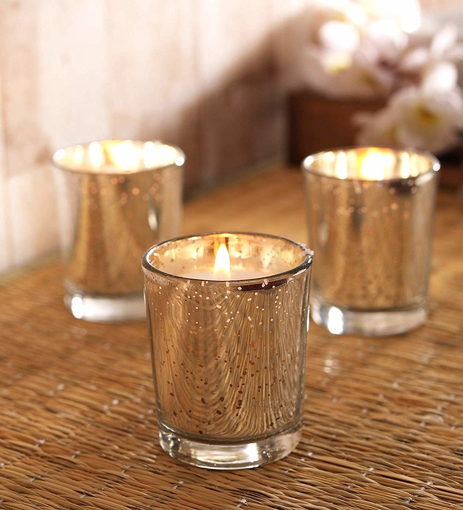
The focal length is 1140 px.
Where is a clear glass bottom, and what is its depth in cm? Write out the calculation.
Pixel: (228, 450)
Endpoints: (163, 449), (296, 445)
Size in the image = sqrt((296 - 163)^2 + (449 - 445)^2) = 133 px
Actual size ≈ 4.4 cm
Depth = focal length * actual size / size in the image = 1140 * 4.4 / 133 = 37.7 cm
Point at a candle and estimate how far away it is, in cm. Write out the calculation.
Pixel: (227, 344)
Endpoints: (225, 232), (229, 467)
Size in the image = sqrt((229 - 225)^2 + (467 - 232)^2) = 235 px
Actual size ≈ 7.5 cm
Depth = focal length * actual size / size in the image = 1140 * 7.5 / 235 = 36.4 cm
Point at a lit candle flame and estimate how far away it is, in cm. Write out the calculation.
Pixel: (222, 264)
Endpoints: (221, 279), (222, 242)
Size in the image = sqrt((222 - 221)^2 + (279 - 242)^2) = 37 px
Actual size ≈ 1.3 cm
Depth = focal length * actual size / size in the image = 1140 * 1.3 / 37 = 40.1 cm
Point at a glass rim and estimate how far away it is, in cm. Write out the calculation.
Pixel: (202, 235)
Endpoints: (141, 256), (313, 255)
Size in the image = sqrt((313 - 141)^2 + (256 - 255)^2) = 172 px
Actual size ≈ 5.5 cm
Depth = focal length * actual size / size in the image = 1140 * 5.5 / 172 = 36.5 cm
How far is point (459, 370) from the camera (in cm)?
43.7
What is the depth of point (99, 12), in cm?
57.4
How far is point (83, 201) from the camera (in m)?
0.480
